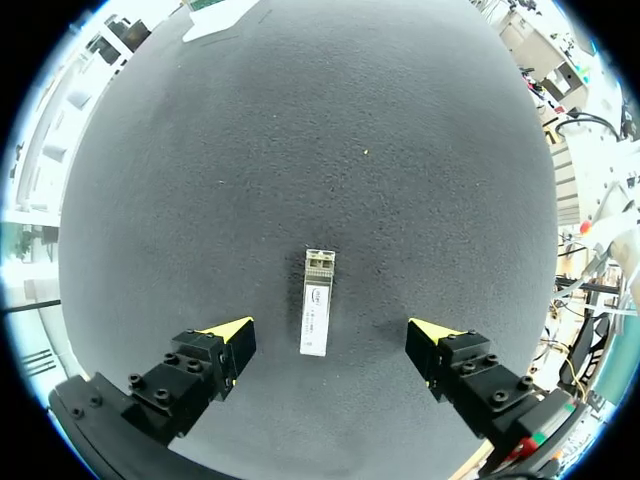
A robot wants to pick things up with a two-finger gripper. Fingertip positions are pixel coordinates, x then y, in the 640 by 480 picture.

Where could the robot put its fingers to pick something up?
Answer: [[282, 300], [351, 307]]

